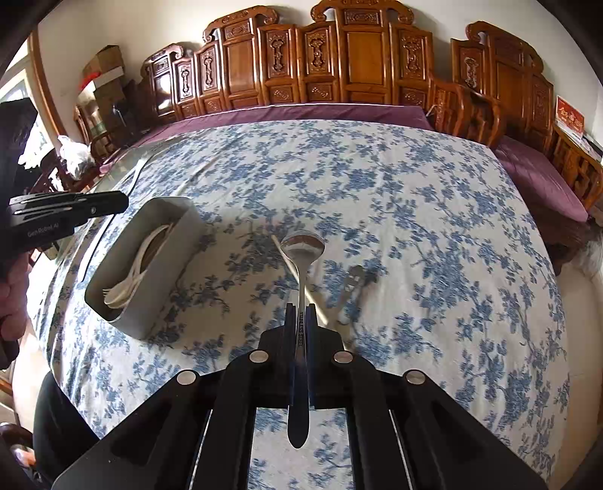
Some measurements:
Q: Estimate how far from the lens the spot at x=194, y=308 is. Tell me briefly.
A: Close to 25.2 centimeters.
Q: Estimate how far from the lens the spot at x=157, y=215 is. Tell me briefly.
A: Close to 34.2 centimeters.
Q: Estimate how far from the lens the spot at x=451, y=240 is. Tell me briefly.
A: Close to 26.4 centimeters.
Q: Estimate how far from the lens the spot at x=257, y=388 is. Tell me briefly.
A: Close to 6.7 centimeters.
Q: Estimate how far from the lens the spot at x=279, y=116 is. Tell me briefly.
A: Close to 93.1 centimeters.
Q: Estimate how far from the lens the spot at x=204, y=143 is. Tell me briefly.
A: Close to 57.3 centimeters.
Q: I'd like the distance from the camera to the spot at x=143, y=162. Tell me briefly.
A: Estimated at 59.8 centimeters.
